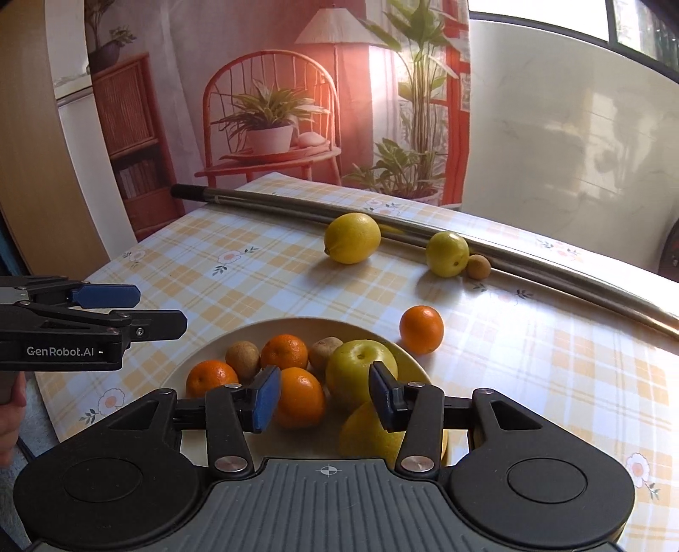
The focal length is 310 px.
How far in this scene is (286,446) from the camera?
0.191 meters

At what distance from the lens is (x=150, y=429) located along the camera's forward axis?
6.3 cm

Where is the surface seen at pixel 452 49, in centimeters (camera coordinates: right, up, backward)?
(43.3, 83.6, -76.5)

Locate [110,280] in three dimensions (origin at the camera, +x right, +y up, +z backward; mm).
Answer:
(-305, 23, -378)

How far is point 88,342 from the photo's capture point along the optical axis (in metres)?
0.113

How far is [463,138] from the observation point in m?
0.975

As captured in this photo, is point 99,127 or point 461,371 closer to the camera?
point 461,371

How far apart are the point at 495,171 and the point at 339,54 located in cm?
81.1

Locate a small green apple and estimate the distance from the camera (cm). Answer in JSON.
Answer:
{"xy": [448, 253], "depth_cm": 29.6}

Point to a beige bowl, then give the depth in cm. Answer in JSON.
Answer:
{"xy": [255, 328], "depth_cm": 24.7}

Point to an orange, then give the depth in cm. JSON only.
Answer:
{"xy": [421, 323], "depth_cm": 23.5}

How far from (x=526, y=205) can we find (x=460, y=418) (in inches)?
55.96

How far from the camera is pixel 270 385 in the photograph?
119mm

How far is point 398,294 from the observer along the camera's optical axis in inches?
12.08

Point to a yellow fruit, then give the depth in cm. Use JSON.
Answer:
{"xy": [369, 433], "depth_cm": 14.1}

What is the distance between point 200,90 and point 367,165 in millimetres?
597

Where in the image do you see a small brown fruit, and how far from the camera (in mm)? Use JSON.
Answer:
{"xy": [479, 266], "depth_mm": 301}

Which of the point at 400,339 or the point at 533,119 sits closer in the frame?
the point at 400,339

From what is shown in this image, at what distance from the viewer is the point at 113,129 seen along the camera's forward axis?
0.714 metres

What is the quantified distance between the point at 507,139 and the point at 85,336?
56.04 inches

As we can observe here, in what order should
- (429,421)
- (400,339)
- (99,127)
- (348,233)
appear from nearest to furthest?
(429,421), (400,339), (348,233), (99,127)

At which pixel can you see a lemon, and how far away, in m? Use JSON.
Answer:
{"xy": [352, 237], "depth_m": 0.321}

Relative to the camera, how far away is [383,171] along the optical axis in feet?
3.346
